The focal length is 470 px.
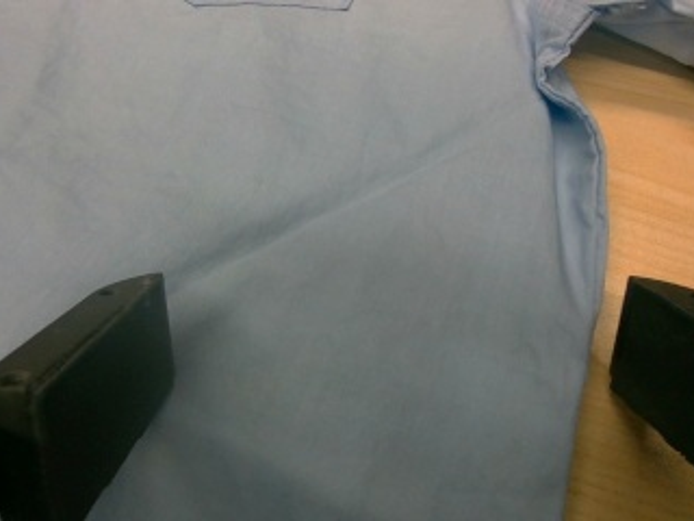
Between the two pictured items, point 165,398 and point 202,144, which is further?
point 202,144

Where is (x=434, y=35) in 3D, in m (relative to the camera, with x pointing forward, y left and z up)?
(0.141, -0.027, 0.068)

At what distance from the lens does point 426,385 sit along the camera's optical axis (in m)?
0.094

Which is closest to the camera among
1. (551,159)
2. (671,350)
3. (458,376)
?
(671,350)

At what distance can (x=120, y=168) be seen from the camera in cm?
12.0

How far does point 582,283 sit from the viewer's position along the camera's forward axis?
10.4 centimetres

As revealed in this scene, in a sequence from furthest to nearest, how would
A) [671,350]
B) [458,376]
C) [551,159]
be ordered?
[551,159], [458,376], [671,350]

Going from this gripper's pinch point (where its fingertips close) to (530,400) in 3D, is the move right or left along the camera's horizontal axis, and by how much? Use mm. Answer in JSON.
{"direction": "right", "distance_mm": 27}

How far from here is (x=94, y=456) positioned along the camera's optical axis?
0.061 meters

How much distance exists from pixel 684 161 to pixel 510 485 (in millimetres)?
96

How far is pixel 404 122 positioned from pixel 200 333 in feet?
0.244

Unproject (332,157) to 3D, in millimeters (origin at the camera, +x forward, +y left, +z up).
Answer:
(121, 4, 26)

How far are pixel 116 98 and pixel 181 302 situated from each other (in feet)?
0.222

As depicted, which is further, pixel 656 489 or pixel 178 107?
pixel 178 107

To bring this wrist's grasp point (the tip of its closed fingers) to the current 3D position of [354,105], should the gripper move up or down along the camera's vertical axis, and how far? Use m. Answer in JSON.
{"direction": "up", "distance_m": 0.049}

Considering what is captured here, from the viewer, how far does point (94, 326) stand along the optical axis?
64mm

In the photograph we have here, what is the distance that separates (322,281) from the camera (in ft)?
0.347

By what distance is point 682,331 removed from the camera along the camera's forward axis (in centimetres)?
7.0

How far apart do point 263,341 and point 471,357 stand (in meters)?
0.043

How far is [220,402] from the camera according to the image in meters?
0.093

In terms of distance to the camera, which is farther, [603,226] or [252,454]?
[603,226]

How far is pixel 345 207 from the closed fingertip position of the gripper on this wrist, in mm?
21

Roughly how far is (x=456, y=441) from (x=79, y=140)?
0.389 feet

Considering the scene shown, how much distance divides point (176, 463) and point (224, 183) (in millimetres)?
66

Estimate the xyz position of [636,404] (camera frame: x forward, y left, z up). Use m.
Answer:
(0.086, -0.053, -0.027)

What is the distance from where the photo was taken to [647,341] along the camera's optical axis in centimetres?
7.7

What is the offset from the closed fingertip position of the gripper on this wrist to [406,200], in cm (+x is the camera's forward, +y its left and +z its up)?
(0.2, -0.5, 2.1)
